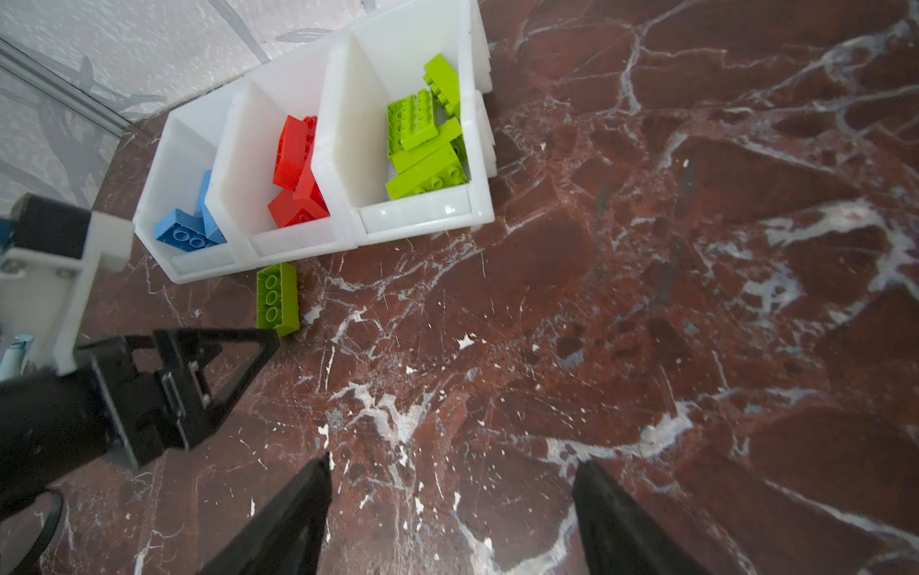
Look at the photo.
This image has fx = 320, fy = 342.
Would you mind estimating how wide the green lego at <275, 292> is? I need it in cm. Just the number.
4.1
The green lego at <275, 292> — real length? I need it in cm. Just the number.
6.8
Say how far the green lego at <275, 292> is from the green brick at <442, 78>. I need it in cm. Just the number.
24.1
